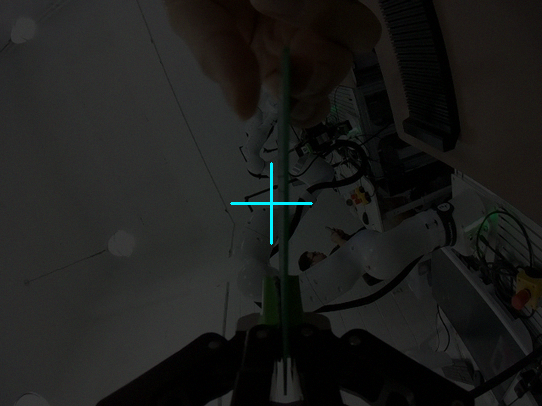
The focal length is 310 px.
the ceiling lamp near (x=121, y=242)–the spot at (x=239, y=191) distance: 249 cm
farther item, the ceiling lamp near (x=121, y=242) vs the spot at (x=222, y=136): the spot at (x=222, y=136)
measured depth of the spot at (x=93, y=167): 481 cm
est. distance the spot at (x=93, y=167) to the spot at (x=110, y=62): 190 cm
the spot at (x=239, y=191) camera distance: 536 cm
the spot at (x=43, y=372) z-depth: 325 cm
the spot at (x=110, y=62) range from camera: 399 cm
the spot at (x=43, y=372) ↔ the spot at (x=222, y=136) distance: 487 cm
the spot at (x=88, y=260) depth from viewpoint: 533 cm
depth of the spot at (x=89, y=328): 421 cm
